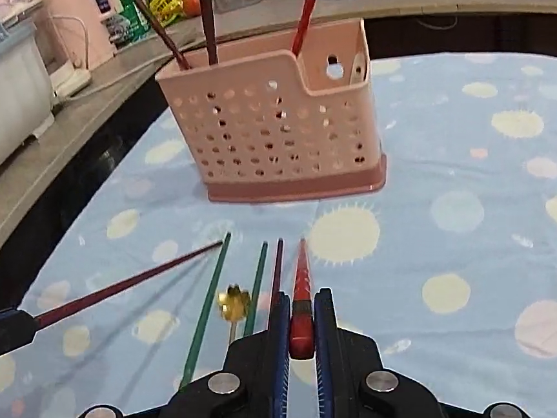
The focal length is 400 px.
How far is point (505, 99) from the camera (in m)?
0.434
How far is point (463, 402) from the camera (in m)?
0.207
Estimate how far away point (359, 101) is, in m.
0.314
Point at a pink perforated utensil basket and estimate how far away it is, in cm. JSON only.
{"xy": [273, 126], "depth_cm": 33.7}
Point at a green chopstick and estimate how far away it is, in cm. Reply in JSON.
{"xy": [209, 301], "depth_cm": 31.6}
